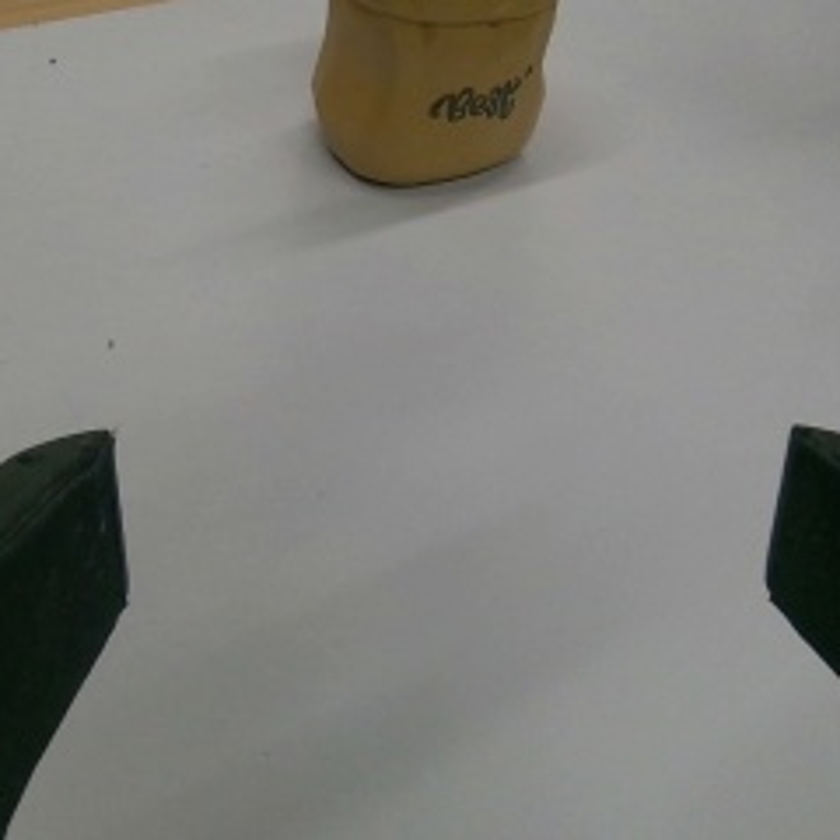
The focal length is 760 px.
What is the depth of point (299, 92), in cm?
31.8
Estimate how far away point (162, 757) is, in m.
0.155
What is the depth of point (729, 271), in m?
0.259
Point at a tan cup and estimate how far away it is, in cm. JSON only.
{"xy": [425, 82], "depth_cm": 24.5}
